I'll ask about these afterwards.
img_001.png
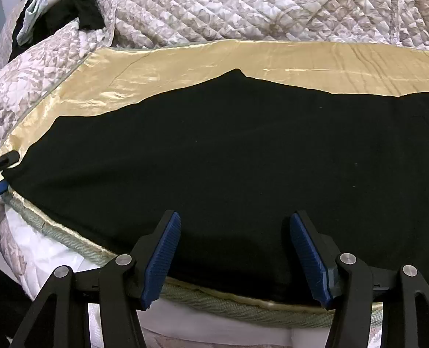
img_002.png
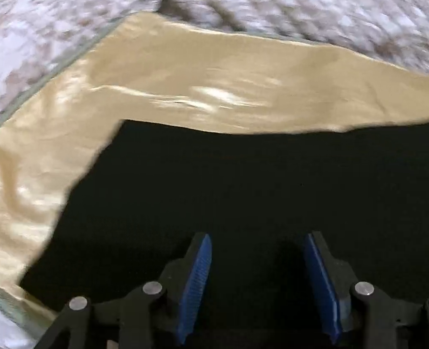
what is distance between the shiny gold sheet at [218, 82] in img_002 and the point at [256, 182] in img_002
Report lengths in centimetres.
15.9 cm

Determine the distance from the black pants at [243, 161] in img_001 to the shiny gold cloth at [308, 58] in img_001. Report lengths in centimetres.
Best guess: 26.6 cm.

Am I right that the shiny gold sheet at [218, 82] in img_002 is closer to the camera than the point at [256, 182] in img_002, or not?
no

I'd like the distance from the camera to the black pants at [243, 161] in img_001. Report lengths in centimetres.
Around 15.2 cm.

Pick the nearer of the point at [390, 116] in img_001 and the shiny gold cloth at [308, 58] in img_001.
The point at [390, 116] in img_001 is closer to the camera.

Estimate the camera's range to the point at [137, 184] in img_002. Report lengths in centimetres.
It's 16.4 cm away.

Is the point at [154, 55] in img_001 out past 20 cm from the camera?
yes

